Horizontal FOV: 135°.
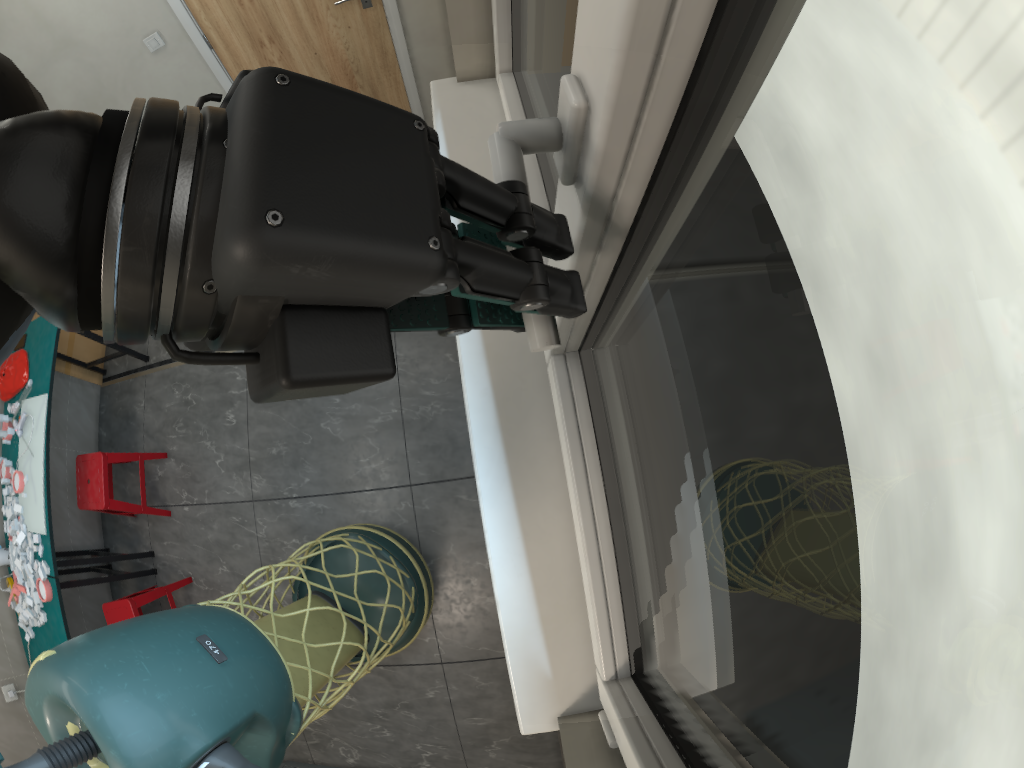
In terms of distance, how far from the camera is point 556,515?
0.589 meters

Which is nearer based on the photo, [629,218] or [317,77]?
[629,218]

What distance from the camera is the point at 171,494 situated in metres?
1.738

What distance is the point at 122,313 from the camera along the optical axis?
0.212 ft

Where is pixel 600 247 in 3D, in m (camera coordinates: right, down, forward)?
(0.063, -0.097, 0.293)

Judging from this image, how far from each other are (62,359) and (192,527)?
4.293 feet

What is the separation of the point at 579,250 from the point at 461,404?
5.138 ft

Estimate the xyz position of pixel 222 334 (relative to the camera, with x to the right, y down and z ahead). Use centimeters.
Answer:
(-7.2, -1.2, 9.0)

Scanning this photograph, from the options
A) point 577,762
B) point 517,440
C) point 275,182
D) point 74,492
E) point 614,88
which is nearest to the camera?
point 275,182

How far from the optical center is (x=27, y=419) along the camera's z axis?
1.061 meters

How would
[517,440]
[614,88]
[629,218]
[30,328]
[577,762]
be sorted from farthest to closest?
[30,328] → [517,440] → [577,762] → [629,218] → [614,88]

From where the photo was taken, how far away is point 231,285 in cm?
7.6

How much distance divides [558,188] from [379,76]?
199.8 centimetres

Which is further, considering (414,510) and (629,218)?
(414,510)

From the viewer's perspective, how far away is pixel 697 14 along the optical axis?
11.0 cm

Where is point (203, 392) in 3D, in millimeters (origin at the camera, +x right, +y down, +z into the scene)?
(-1599, 44, 1857)

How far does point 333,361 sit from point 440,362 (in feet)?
5.862

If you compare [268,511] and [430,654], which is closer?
[430,654]

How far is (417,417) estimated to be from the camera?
181.6cm

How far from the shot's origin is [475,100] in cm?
76.7

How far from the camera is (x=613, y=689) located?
0.421m

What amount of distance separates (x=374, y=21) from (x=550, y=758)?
10.959 feet

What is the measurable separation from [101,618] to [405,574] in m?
2.124
